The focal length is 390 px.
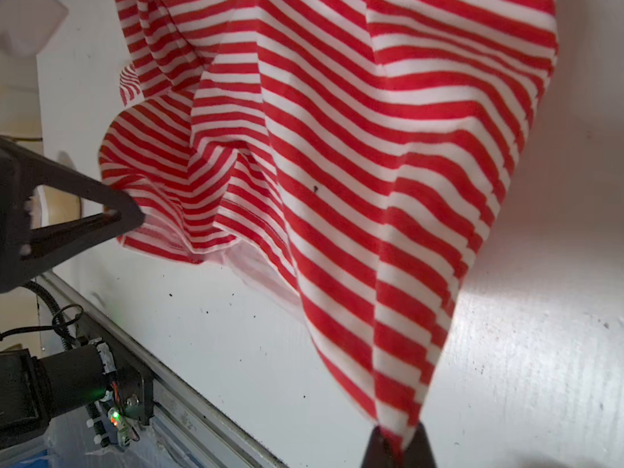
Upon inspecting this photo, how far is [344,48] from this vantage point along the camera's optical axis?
17.4 cm

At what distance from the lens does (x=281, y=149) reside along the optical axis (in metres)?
0.178

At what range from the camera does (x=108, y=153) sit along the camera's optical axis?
29.0 cm

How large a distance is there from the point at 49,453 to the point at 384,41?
94.5 centimetres

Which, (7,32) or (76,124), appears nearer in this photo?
(7,32)

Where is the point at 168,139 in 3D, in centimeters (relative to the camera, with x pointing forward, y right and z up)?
(28.4, -9.2, 6.0)

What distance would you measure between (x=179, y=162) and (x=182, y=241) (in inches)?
2.00

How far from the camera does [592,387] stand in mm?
142

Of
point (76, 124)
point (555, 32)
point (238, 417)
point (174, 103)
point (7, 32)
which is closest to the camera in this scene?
point (555, 32)

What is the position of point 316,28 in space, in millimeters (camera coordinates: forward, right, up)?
(180, 3, 90)

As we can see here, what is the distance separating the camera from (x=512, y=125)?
0.130 m

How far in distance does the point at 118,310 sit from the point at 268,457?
0.951 feet

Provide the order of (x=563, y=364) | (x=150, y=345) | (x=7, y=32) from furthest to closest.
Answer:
(x=150, y=345) → (x=7, y=32) → (x=563, y=364)

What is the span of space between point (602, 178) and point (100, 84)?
1.663ft

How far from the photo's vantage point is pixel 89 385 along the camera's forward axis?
500 millimetres

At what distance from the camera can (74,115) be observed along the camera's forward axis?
55.3 cm

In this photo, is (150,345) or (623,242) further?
(150,345)

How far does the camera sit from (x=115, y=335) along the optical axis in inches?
21.02

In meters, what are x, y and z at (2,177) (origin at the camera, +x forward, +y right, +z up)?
(0.203, -0.132, 0.024)

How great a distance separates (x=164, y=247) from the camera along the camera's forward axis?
30.2 centimetres

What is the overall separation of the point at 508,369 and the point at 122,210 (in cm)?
24.5

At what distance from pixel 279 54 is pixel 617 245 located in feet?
0.547

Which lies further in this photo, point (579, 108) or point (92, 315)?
point (92, 315)
